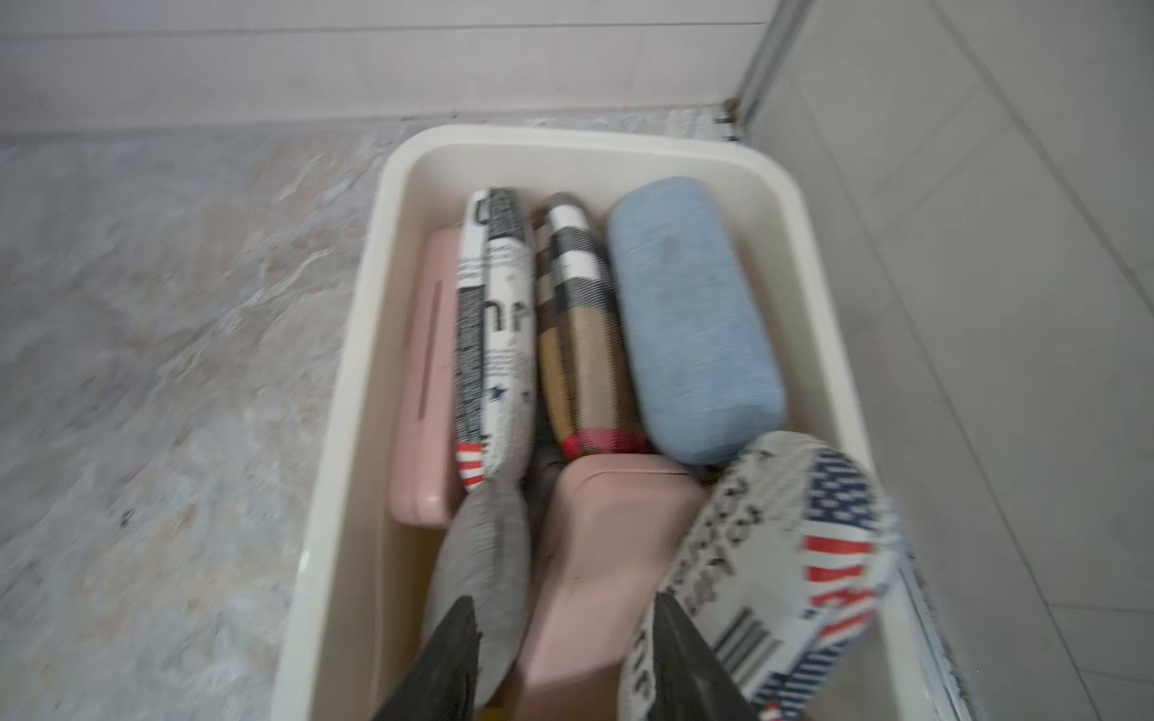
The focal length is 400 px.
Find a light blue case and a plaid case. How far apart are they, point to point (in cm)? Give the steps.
Light blue case: at (707, 379), depth ≈ 17.9 cm
Plaid case: at (586, 381), depth ≈ 19.6 cm
Gap in the image plane ≈ 5.2 cm
Depth gap = 19.6 - 17.9 = 1.7 cm
Distance = sqrt(gap in the image plane^2 + depth gap^2) = sqrt(5.2^2 + 1.7^2) = 5.5 cm
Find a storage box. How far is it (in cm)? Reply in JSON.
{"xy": [366, 559], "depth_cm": 18.7}
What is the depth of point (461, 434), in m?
0.191
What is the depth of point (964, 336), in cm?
29.1
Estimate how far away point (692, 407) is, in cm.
17.8
